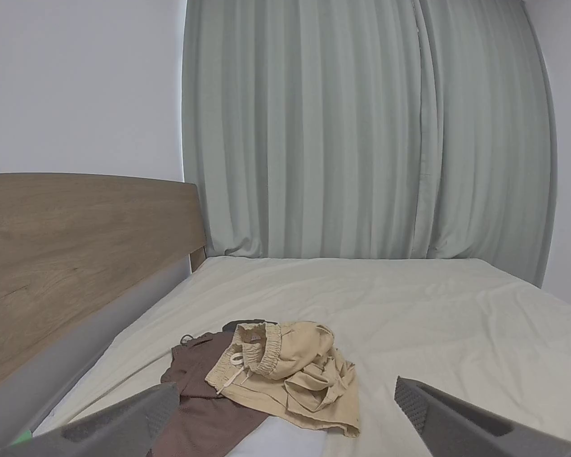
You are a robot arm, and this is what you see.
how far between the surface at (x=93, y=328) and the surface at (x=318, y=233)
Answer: Close to 1.29 m.
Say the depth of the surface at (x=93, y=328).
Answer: I'd say 0.56 m.
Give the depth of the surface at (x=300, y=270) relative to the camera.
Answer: The surface at (x=300, y=270) sits about 1.22 m away.
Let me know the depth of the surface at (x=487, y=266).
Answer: Approximately 1.26 m.
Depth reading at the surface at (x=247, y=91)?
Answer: Its depth is about 1.34 m.
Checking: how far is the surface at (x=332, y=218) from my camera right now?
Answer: 1.48 m from the camera.
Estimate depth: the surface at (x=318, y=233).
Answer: Depth: 1.51 m.
